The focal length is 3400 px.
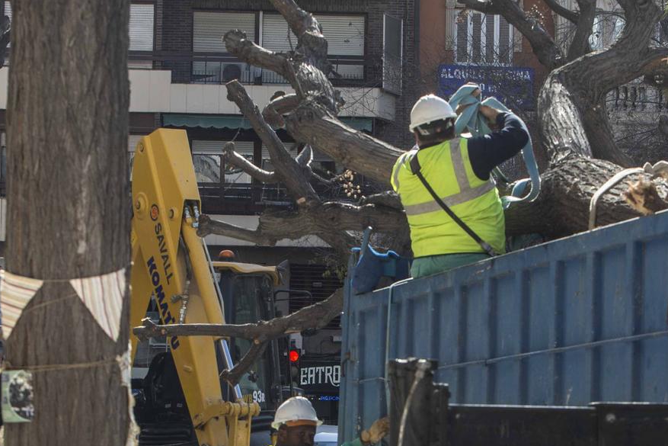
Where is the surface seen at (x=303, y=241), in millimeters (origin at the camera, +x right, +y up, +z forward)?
(-636, -382, 70948)

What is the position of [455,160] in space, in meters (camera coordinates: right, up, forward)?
(0.59, 0.30, 16.33)

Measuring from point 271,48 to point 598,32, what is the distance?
11405mm

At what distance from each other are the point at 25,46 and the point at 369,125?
63.2 m

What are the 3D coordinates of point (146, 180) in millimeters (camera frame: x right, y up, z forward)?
(-1451, 330, 26329)

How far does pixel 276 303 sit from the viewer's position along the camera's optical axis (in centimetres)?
3009

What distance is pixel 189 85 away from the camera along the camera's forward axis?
7231 centimetres

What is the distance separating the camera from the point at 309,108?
26.4 metres

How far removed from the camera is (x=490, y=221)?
16504 mm

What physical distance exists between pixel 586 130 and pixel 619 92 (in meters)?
38.0

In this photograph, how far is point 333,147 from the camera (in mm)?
25656

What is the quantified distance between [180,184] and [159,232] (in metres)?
0.49

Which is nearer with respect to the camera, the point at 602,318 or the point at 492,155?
the point at 602,318

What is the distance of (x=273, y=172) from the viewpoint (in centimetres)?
3080

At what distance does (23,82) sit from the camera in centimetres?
909

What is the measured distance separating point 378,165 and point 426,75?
45.9 meters

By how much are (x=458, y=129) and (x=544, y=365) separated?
316 cm

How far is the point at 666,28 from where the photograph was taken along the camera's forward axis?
200 feet

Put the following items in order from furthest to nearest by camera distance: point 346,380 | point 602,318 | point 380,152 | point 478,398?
1. point 380,152
2. point 346,380
3. point 478,398
4. point 602,318

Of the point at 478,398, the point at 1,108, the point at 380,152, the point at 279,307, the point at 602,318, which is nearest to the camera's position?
the point at 602,318

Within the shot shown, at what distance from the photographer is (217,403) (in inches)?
1013

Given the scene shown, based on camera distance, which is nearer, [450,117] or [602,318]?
[602,318]

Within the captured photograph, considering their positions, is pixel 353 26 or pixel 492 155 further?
pixel 353 26
